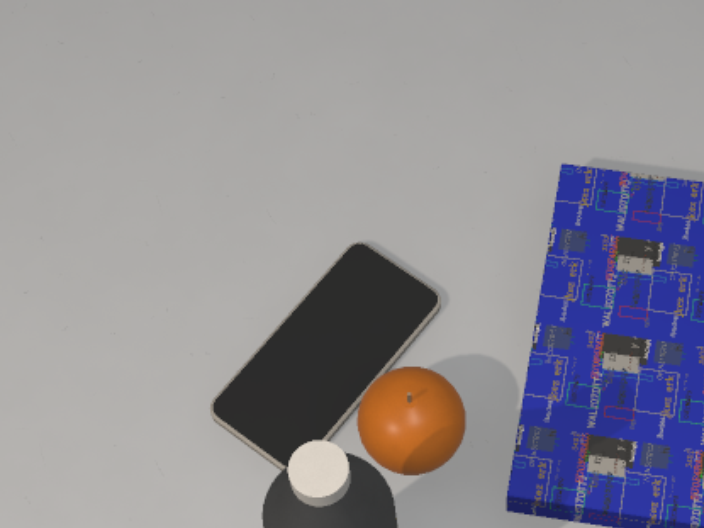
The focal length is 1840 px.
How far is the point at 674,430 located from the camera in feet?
3.572

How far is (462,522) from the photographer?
1101 mm

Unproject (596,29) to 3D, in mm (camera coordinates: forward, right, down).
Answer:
(1258, 167, -160)

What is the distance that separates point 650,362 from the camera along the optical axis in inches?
43.71

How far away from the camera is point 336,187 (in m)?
1.214

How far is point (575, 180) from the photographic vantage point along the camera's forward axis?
1.172 metres

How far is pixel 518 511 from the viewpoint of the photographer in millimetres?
1098

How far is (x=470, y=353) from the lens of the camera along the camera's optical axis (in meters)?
1.152

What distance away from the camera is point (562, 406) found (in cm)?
110.1

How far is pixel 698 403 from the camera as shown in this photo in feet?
3.595
